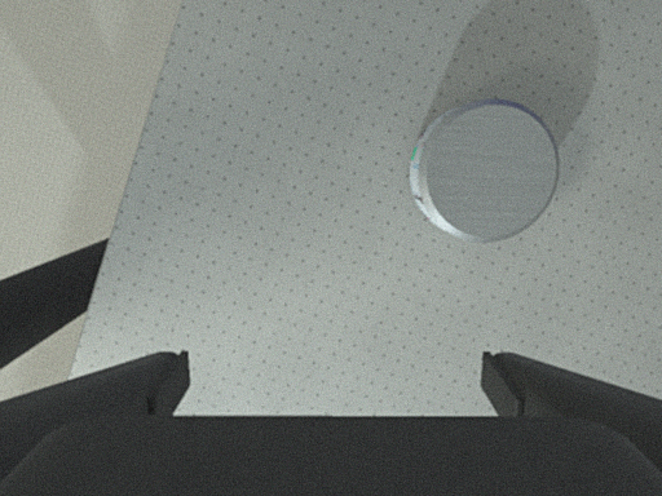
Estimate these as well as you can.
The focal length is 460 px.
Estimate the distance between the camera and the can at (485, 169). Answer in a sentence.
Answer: The z-distance from the camera to the can at (485, 169) is 27.2 cm.
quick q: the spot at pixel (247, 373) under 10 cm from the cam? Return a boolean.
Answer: False
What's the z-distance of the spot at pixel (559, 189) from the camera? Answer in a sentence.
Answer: Seen from the camera, the spot at pixel (559, 189) lies at a depth of 31.1 cm.
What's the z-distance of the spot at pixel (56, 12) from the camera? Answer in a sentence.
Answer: In this image, the depth of the spot at pixel (56, 12) is roughly 100.8 cm.
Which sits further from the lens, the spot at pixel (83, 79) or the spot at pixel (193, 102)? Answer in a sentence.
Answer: Of the spot at pixel (193, 102) and the spot at pixel (83, 79), the more distant from the viewpoint is the spot at pixel (83, 79).
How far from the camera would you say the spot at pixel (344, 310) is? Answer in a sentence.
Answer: In this image, the depth of the spot at pixel (344, 310) is roughly 32.3 cm.
